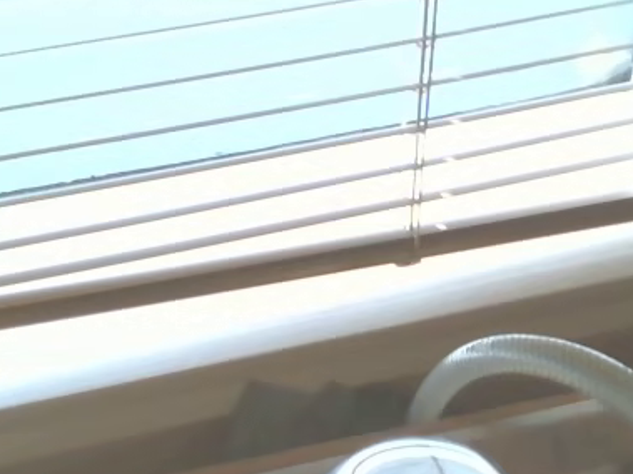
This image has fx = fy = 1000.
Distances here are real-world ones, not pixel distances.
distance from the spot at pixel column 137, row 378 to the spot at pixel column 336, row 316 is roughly 9cm
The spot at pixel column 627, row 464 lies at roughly 32cm from the camera.
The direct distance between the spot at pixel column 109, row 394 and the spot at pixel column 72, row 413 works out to 2cm.
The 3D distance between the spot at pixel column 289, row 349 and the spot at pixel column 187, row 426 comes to 6cm.
